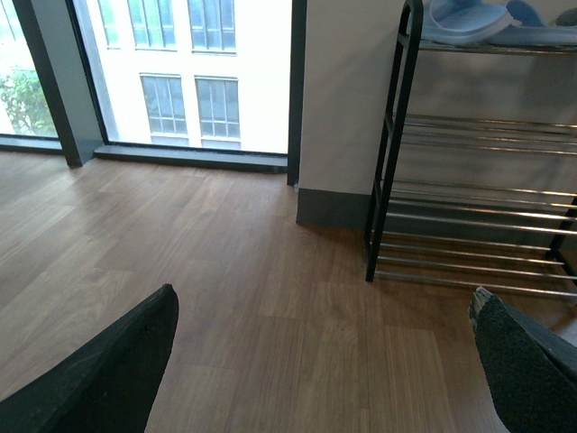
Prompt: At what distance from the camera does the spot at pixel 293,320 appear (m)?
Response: About 0.767m

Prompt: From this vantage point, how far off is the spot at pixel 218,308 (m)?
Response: About 0.790m

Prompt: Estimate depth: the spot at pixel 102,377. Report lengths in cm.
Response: About 6.7cm

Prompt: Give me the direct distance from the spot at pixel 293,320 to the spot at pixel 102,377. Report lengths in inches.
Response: About 28.6in

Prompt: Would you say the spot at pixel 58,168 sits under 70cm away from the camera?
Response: No

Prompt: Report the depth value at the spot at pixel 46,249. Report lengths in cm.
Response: About 96.7cm

